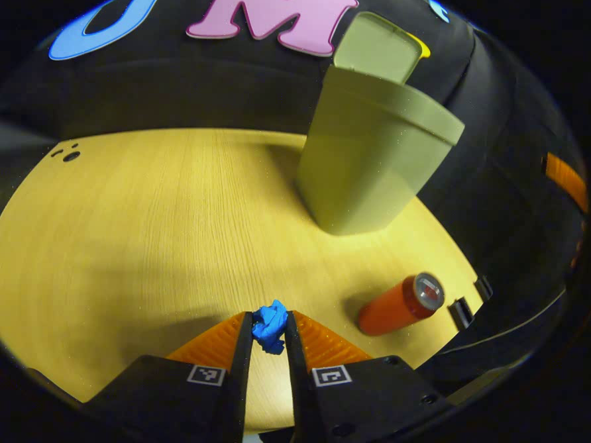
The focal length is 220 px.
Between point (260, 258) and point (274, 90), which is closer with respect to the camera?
point (260, 258)

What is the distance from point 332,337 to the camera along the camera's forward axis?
103mm

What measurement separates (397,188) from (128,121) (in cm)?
61.9

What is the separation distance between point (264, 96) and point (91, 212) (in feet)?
1.59

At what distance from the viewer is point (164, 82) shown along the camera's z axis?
30.9 centimetres

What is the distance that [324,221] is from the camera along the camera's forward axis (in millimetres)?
335

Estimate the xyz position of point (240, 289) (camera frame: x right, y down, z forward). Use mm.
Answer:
(-62, 89, 227)

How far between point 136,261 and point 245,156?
33.7 centimetres

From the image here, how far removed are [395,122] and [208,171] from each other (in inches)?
12.82

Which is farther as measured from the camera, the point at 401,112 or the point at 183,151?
the point at 183,151

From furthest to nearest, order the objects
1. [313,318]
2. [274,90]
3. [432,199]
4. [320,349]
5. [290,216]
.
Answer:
[432,199]
[274,90]
[290,216]
[313,318]
[320,349]

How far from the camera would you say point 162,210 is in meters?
0.27

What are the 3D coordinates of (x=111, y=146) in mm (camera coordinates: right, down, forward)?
(-433, -208, 335)

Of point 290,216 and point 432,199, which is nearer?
point 290,216

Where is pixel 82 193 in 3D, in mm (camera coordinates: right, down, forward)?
(-365, -55, 224)

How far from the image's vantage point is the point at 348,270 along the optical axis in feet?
0.97

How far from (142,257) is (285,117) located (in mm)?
531

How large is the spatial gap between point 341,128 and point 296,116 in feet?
1.08

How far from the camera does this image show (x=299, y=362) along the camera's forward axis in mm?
78

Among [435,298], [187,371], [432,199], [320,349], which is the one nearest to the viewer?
[187,371]

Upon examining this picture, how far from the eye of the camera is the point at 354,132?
0.25 m

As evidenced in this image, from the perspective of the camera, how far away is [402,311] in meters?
0.17

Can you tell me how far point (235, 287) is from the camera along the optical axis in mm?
226
